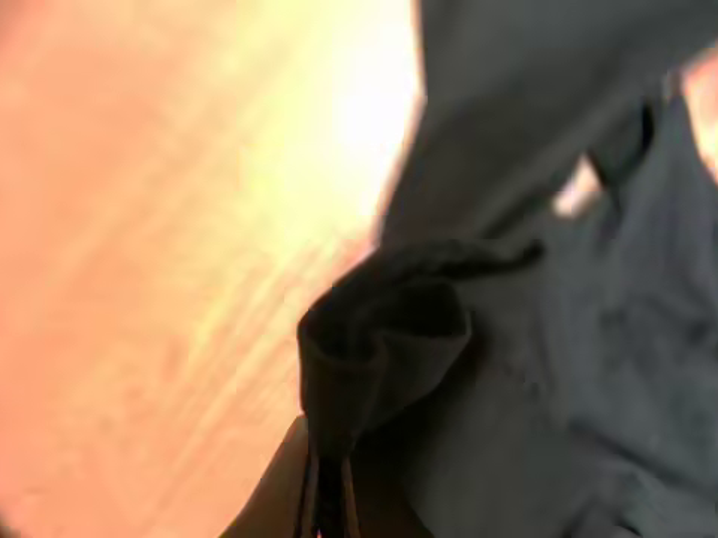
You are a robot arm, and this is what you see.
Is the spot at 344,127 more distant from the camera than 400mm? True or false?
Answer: False
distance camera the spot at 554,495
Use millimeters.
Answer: That's 270mm.
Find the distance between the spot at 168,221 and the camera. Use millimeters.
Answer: 322mm, roughly.
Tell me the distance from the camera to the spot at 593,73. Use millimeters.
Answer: That's 259mm.
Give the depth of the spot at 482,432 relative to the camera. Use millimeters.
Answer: Approximately 278mm.
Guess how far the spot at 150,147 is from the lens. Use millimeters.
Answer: The spot at 150,147 sits about 319mm away.
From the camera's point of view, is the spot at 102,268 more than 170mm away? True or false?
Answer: True
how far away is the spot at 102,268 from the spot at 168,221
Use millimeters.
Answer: approx 63mm
